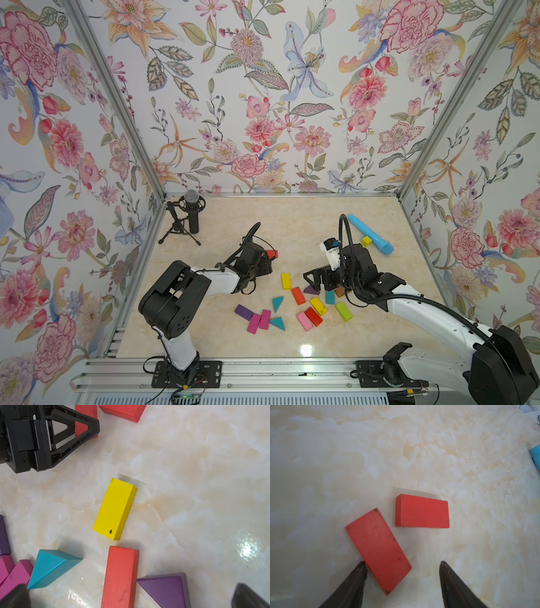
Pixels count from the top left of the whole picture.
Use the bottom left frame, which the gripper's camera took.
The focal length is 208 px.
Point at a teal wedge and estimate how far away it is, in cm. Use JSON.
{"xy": [48, 565], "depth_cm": 22.7}
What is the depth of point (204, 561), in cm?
19.8
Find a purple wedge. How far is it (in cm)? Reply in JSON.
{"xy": [168, 595], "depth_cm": 17.3}
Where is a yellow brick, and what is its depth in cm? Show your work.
Pixel: (115, 507)
Edges: (101, 504), (128, 514)
Size in pixels = √((128 − 101)² + (514 − 504)²) = 29 px
Real size ≈ 3.2 cm
Distance = focal length × real size / size in pixels = 208 × 3.2 / 29 = 23.0 cm
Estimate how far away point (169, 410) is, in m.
0.262
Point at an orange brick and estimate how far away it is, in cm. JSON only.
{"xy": [119, 581], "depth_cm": 20.5}
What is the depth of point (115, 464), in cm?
26.8
